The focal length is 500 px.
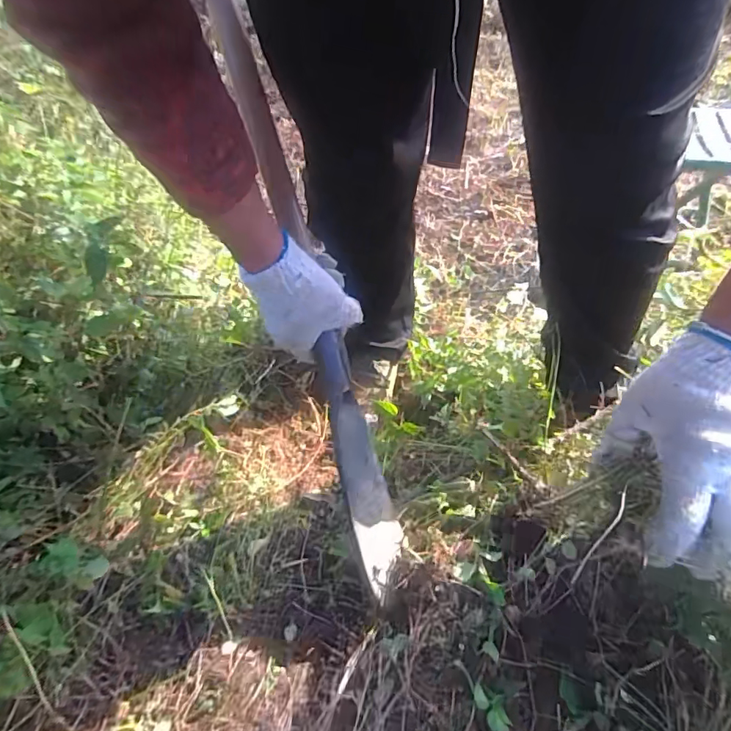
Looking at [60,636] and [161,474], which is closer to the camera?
[60,636]

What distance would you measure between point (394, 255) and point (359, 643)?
440mm

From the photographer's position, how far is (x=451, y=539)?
0.489 m

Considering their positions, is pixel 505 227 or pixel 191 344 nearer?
pixel 191 344

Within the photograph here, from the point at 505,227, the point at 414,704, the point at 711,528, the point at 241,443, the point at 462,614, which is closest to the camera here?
the point at 711,528

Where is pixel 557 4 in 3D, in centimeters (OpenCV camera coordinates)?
(15.1, -28.1, 36.9)

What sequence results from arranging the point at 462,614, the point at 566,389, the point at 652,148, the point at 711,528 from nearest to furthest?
the point at 711,528 < the point at 652,148 < the point at 462,614 < the point at 566,389

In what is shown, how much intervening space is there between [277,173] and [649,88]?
0.325 meters

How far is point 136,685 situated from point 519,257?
40.64 inches

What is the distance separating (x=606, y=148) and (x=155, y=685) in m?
0.600

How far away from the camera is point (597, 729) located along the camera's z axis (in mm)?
384

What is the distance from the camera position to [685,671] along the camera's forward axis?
362mm

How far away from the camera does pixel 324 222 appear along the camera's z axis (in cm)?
59.2

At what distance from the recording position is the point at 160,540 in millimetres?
593

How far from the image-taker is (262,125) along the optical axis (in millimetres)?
489

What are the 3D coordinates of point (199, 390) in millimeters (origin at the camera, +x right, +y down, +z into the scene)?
(-218, 33, 688)

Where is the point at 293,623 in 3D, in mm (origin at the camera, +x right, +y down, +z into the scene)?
(-67, 253, 502)

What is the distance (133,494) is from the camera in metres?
0.603

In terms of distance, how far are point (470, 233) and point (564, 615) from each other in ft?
3.067

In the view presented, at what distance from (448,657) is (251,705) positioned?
0.571ft

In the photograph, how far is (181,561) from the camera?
57.4 cm

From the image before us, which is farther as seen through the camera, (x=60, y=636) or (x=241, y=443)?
(x=241, y=443)

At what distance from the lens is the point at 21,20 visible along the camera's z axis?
28.7cm
